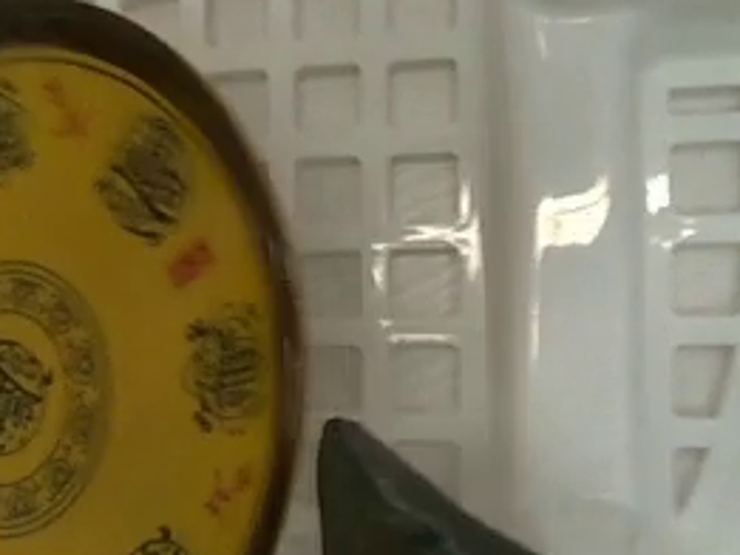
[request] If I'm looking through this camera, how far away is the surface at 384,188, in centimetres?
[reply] Around 25.9cm.
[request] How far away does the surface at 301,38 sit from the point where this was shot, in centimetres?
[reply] Approximately 26.5cm.
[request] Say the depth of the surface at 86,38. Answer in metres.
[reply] The camera is 0.216m from the surface at 86,38.
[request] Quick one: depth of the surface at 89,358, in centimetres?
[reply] 21.3cm, roughly.
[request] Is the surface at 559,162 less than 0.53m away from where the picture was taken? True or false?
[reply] true
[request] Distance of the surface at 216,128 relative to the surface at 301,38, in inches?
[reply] Somewhere around 2.4in.
